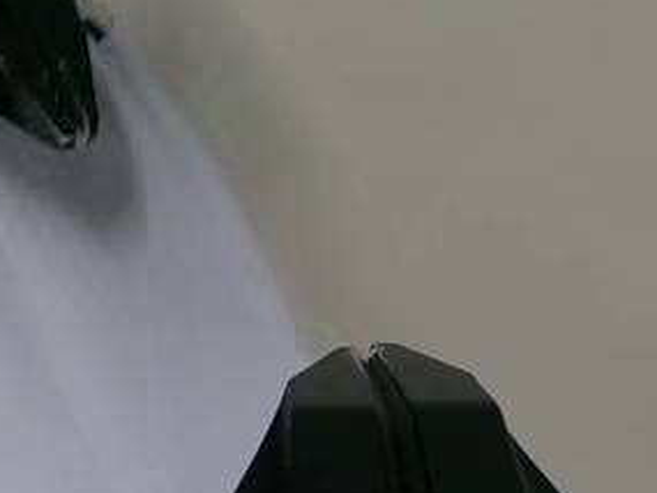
3D distance between the spot at (157, 153) and the spot at (446, 408): 5 inches
3D distance between the spot at (346, 220) and the spot at (236, 164): 1 inch
the spot at (40, 190) z distance from camera: 7 inches
